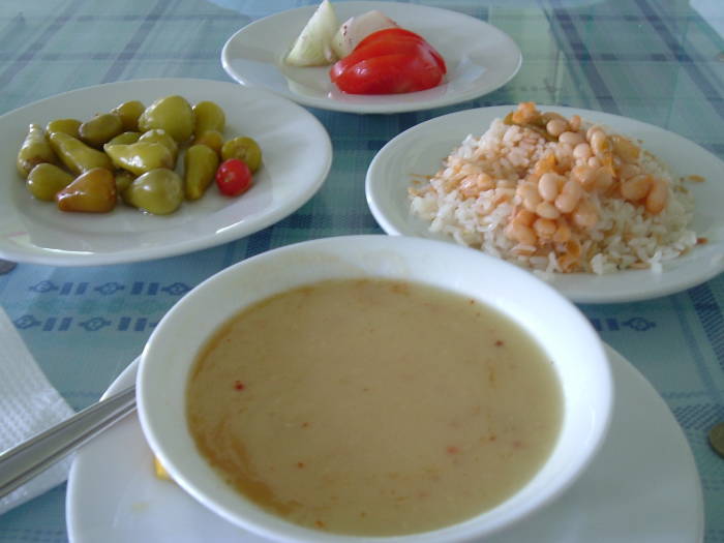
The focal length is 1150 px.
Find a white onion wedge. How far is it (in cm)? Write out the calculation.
Location: (359, 31)
Edges: (332, 48), (385, 14)
Size in the image = sqrt((385 - 332)^2 + (48 - 14)^2) = 63 px
True size ≈ 3.9 cm
Distance = focal length * true size / size in the image = 1150 * 3.9 / 63 = 71.2 cm
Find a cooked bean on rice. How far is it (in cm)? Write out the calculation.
Location: (559, 198)
Edges: (412, 187), (691, 216)
Size in the image = sqrt((691 - 412)^2 + (216 - 187)^2) = 281 px
True size ≈ 13.3 cm
Distance = focal length * true size / size in the image = 1150 * 13.3 / 281 = 54.4 cm
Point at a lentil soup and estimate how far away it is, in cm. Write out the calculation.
Location: (373, 406)
Edges: (187, 400), (560, 413)
Size in the image = sqrt((560 - 187)^2 + (413 - 400)^2) = 373 px
True size ≈ 13.4 cm
Distance = focal length * true size / size in the image = 1150 * 13.4 / 373 = 41.3 cm
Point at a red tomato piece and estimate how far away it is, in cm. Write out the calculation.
Location: (389, 64)
Edges: (329, 72), (442, 58)
Size in the image = sqrt((442 - 329)^2 + (72 - 58)^2) = 114 px
True size ≈ 6.6 cm
Distance = focal length * true size / size in the image = 1150 * 6.6 / 114 = 66.6 cm
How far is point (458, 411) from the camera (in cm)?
41.2
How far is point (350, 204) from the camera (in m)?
0.58
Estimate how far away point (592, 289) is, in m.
0.50
